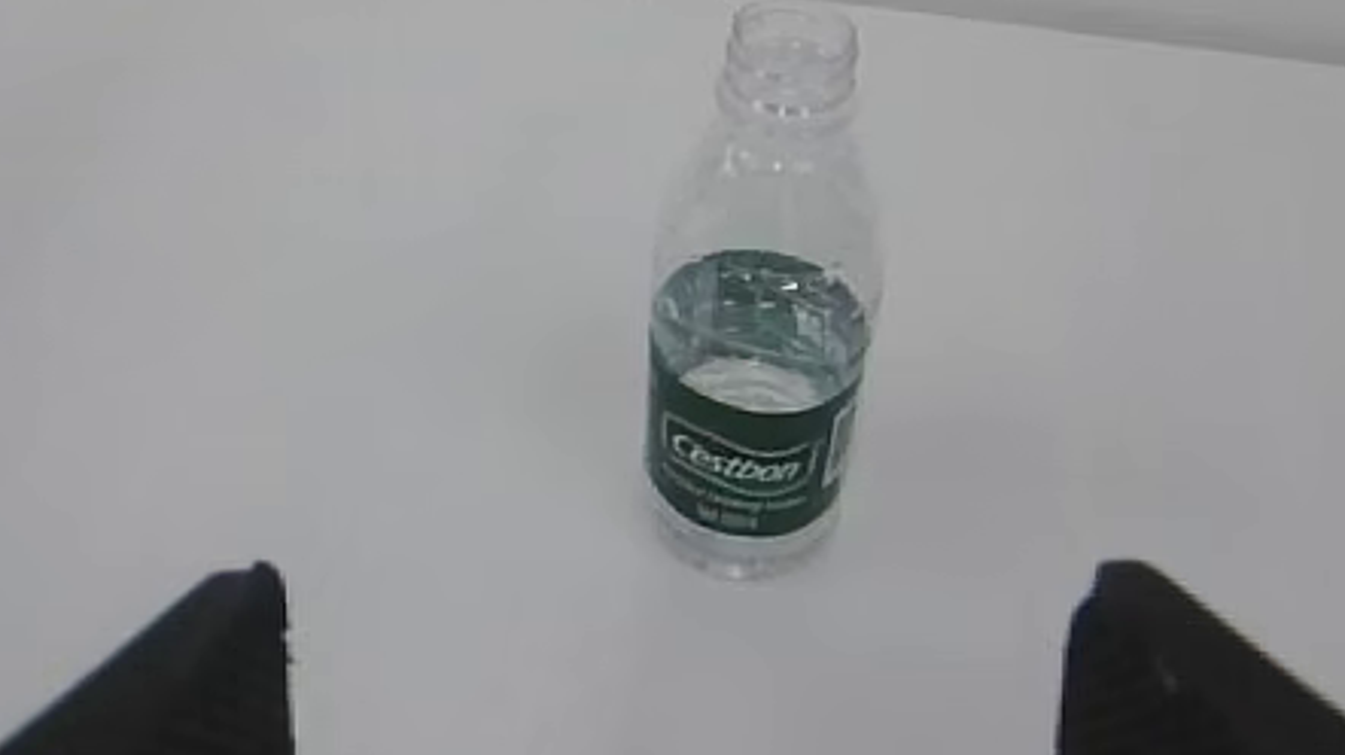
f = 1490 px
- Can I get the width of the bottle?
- 5.6 cm.
